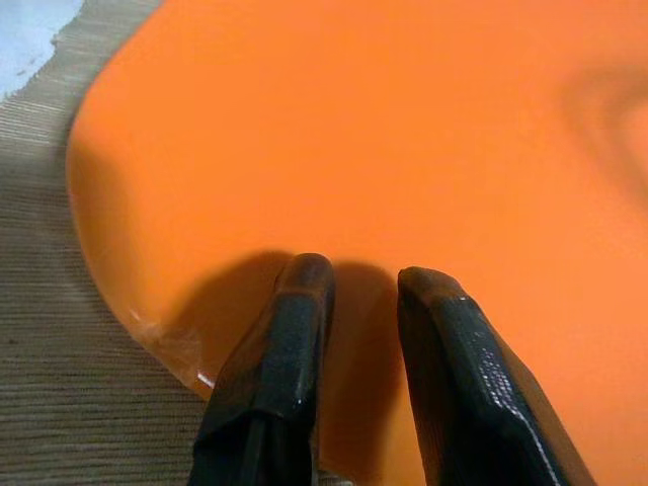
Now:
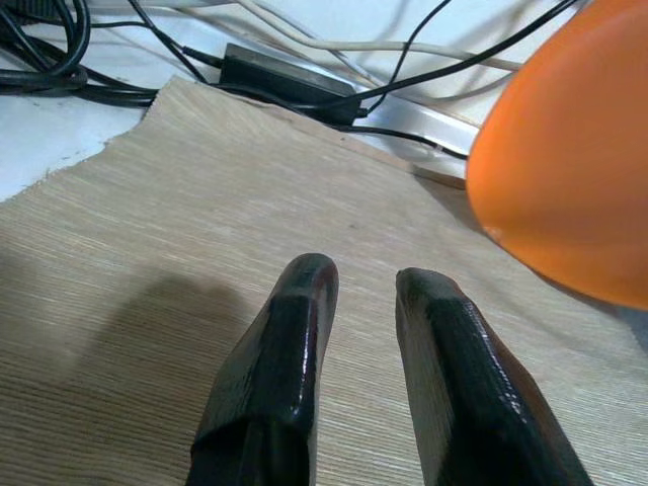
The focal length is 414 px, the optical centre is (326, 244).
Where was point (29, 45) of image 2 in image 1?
out of view
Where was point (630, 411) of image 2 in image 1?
out of view
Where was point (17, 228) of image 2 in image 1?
out of view
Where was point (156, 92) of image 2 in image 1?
out of view
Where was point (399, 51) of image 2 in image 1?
out of view
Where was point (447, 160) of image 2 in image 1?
out of view
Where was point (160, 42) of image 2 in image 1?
out of view
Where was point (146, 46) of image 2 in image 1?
out of view
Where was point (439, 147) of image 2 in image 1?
out of view
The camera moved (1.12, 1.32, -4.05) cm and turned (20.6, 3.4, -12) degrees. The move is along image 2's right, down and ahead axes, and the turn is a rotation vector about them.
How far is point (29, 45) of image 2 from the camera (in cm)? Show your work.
In image 1: out of view, so can't triangulate
Depth by eye ≈ 26.0 cm
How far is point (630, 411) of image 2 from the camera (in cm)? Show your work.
In image 1: out of view, so can't triangulate
Depth by eye ≈ 20.6 cm
